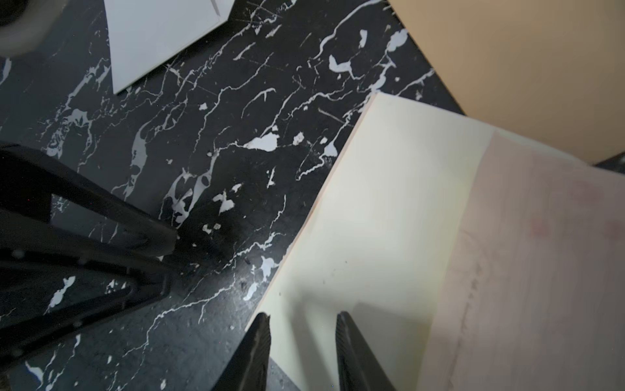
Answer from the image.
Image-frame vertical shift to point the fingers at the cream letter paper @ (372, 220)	up
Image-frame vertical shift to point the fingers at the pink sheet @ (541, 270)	up
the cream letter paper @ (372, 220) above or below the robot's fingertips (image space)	above
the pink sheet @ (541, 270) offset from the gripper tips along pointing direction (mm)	8
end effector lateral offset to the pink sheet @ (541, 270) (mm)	100 right
